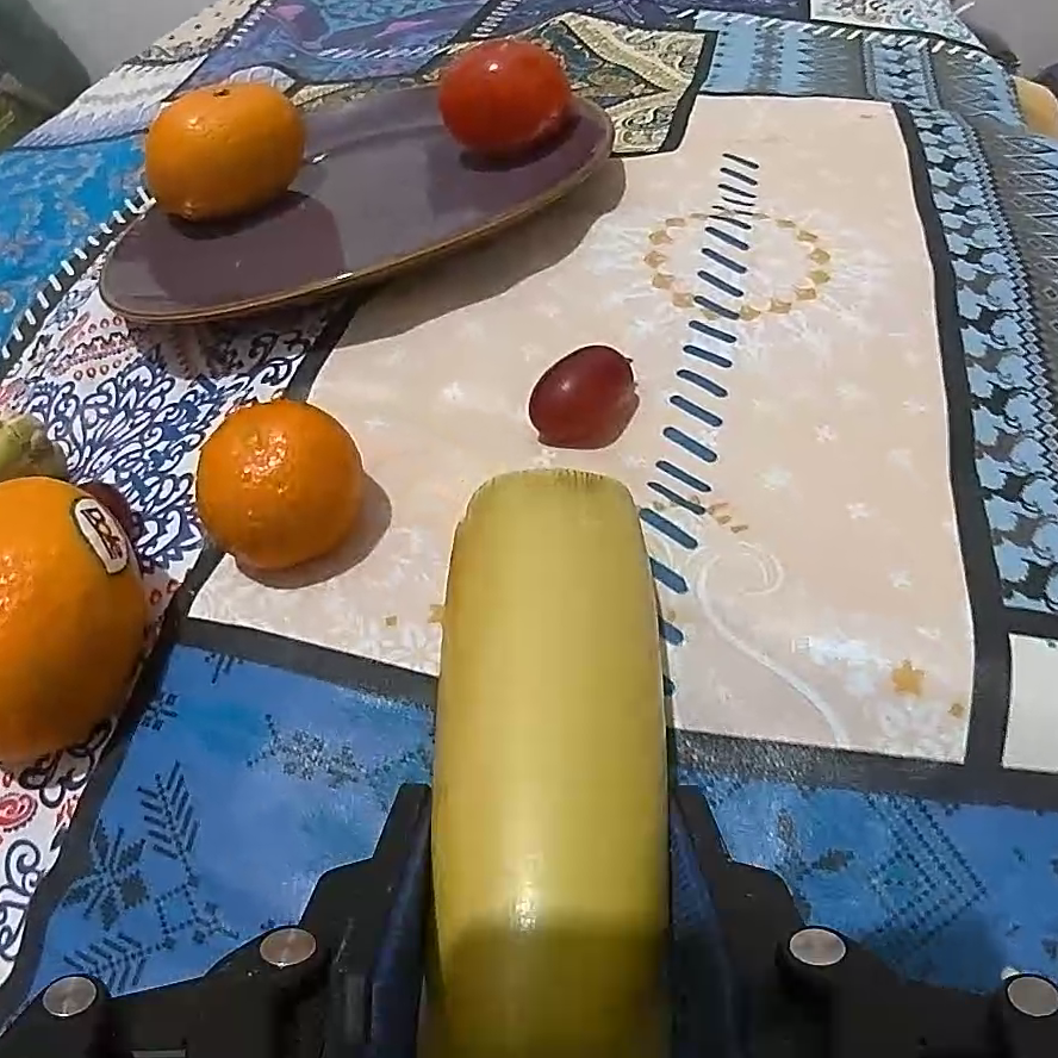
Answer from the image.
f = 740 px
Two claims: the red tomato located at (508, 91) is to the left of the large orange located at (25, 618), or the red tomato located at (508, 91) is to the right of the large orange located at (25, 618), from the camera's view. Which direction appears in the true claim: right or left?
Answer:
Right
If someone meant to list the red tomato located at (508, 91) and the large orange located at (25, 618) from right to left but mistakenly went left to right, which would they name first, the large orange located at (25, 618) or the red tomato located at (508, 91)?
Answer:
The large orange
